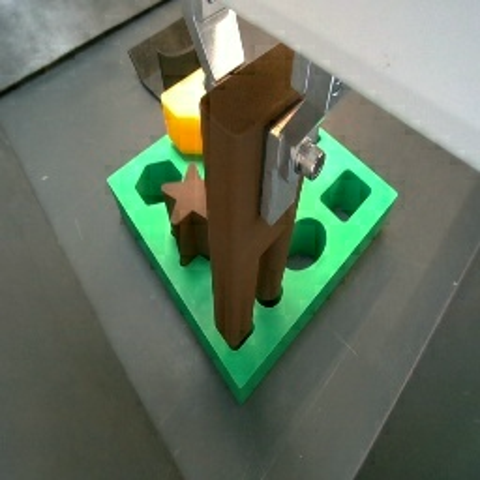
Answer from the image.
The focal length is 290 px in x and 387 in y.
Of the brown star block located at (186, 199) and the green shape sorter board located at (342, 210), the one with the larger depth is the green shape sorter board.
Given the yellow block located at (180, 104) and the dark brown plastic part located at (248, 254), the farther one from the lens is the yellow block.
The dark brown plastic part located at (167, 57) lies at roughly 40.6 cm from the camera.
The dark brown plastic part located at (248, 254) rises 21.6 cm from the table.
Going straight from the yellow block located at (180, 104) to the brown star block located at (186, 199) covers 9.8 cm.
